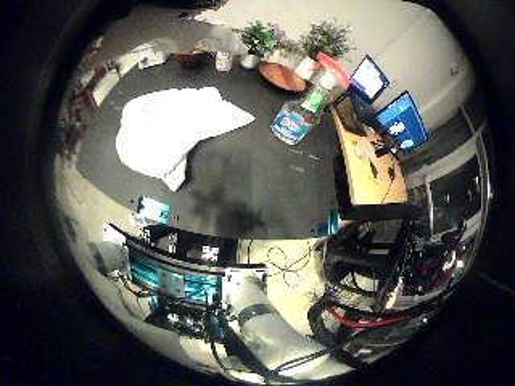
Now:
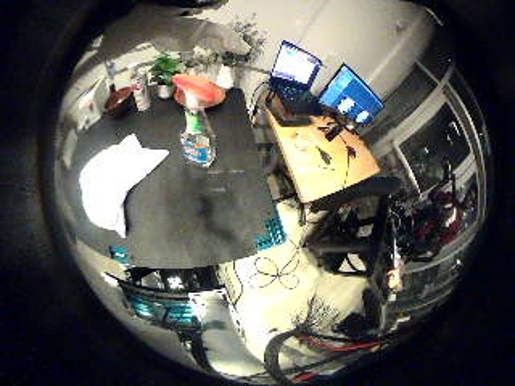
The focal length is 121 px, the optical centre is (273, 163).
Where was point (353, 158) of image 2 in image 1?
[392, 179]
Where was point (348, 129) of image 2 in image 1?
[392, 152]
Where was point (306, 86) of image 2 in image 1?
[370, 100]
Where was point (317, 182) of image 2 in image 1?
[366, 190]
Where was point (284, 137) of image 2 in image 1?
[347, 141]
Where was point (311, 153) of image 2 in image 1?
[364, 163]
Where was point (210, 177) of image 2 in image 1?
[291, 155]
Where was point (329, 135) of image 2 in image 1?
[379, 152]
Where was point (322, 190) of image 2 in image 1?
[368, 199]
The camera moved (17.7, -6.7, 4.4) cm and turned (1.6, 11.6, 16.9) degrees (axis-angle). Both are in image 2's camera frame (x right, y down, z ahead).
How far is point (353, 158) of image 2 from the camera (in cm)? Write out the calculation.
Same point in image 1: (392, 179)
Lens distortion: too large to triangulate
Depth by eye ≈ 91.0 cm
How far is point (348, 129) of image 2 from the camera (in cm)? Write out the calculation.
Same point in image 1: (392, 152)
Lens distortion: too large to triangulate
Depth by eye ≈ 121.6 cm
